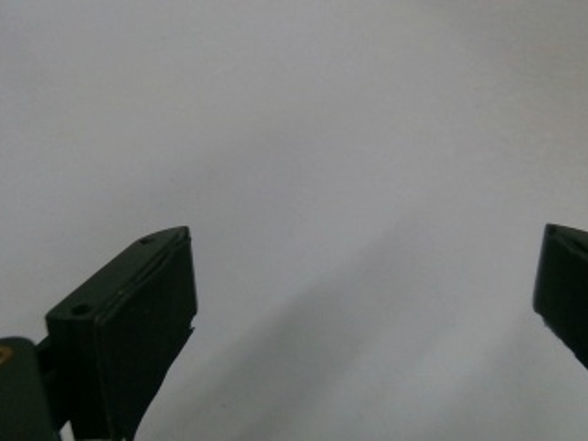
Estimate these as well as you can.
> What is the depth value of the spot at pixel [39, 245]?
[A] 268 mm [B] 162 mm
[B] 162 mm
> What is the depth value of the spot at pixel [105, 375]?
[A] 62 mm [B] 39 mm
[A] 62 mm
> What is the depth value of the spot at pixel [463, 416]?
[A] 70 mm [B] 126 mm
[B] 126 mm
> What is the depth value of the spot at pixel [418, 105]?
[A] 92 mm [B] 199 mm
[B] 199 mm
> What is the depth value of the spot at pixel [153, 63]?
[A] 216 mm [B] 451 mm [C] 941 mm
[A] 216 mm
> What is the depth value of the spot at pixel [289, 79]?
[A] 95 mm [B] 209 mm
[B] 209 mm
